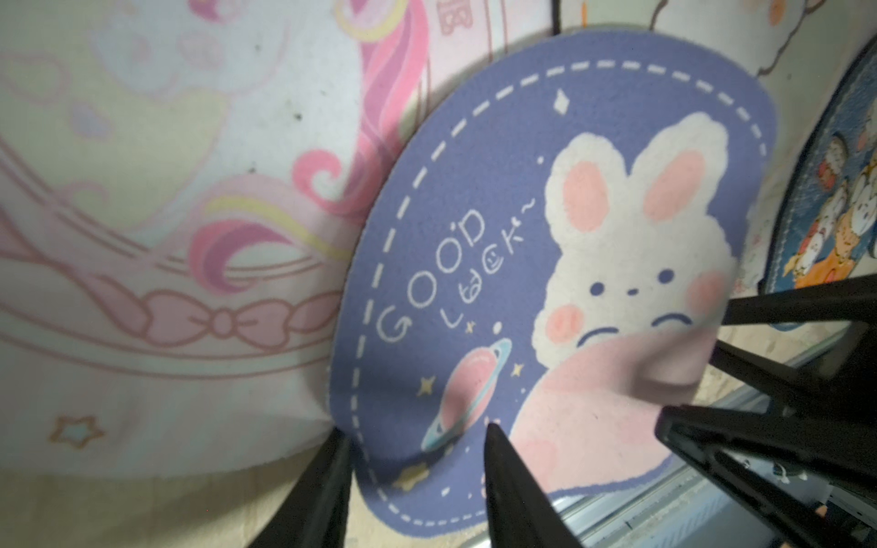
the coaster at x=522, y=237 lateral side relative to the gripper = Right.
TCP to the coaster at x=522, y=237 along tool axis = 0.02 metres.
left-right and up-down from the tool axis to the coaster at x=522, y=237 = Right by 0.03 metres; up by 0.06 metres.
